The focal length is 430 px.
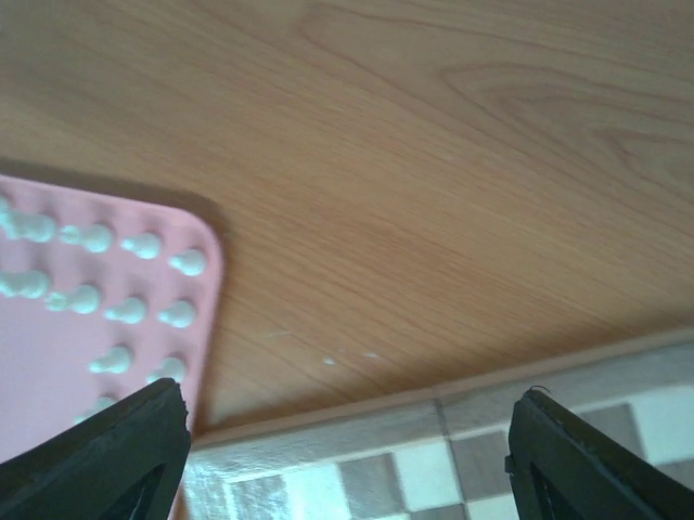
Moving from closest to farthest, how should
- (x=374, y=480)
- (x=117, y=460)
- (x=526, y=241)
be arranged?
(x=117, y=460) < (x=374, y=480) < (x=526, y=241)

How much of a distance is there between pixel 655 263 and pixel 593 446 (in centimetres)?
20.5

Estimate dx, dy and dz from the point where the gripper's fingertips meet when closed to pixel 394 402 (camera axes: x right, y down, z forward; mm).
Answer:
(23, 41, 126)

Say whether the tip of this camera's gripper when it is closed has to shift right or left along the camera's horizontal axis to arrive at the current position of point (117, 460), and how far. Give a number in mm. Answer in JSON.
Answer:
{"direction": "left", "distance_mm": 38}

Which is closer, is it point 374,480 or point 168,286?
point 374,480

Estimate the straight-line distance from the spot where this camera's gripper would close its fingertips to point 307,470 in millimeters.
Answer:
145

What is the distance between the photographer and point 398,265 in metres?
0.242

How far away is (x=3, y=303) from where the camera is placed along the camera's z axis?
0.268 metres

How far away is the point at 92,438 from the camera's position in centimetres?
6.3

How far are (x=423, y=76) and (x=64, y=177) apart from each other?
0.233 meters

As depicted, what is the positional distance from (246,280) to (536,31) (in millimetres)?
218

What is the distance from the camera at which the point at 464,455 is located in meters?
0.208

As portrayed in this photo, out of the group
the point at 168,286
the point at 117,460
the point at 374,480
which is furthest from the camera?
the point at 168,286

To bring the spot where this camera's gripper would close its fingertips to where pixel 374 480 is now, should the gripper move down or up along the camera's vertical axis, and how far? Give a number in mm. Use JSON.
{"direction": "down", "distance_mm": 78}

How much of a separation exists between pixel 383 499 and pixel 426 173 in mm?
175

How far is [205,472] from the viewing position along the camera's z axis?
0.225 meters

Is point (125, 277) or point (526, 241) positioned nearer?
point (526, 241)

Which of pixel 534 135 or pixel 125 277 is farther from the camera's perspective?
pixel 125 277

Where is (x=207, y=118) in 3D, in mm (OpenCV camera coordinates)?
(-86, -86, 260)

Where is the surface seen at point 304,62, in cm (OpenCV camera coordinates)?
(-2.6, -11.8, 25.3)

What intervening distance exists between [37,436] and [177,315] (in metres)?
0.123

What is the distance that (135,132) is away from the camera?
265 millimetres

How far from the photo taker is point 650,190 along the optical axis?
227 millimetres

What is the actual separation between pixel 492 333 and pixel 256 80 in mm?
203

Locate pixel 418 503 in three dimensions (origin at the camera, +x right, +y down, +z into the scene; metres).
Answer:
(0.035, 0.122, 0.210)

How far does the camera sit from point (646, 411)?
199 millimetres

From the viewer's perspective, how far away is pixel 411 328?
0.239 meters
